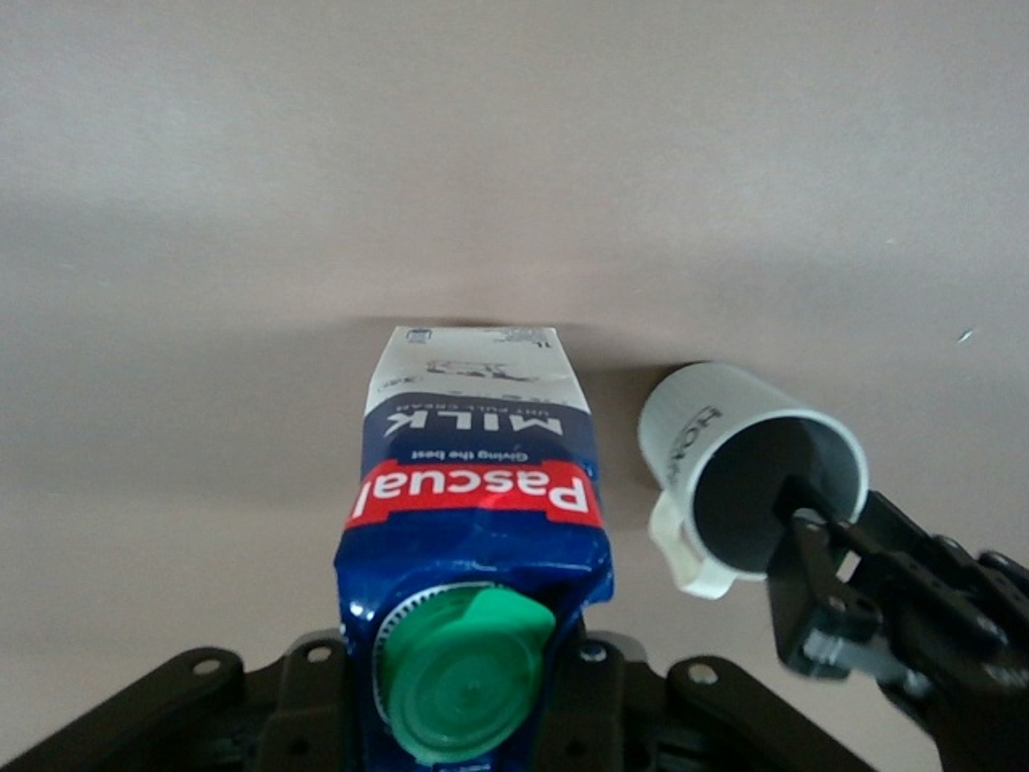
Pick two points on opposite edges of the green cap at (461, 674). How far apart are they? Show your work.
True span ≈ 3.0 cm
Edges: (375, 674), (541, 674)
Span in the image = 541 − 375 = 166 px
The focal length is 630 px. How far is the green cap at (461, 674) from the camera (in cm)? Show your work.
Depth = focal length × true span / span in the image = 630 × 3.0 / 166 = 11.4 cm
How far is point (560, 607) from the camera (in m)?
0.12
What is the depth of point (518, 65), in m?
0.30
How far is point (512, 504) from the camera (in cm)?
12.6
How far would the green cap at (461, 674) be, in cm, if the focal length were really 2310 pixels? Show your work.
Depth = focal length × true span / span in the image = 2310 × 3.0 / 166 = 41.7 cm
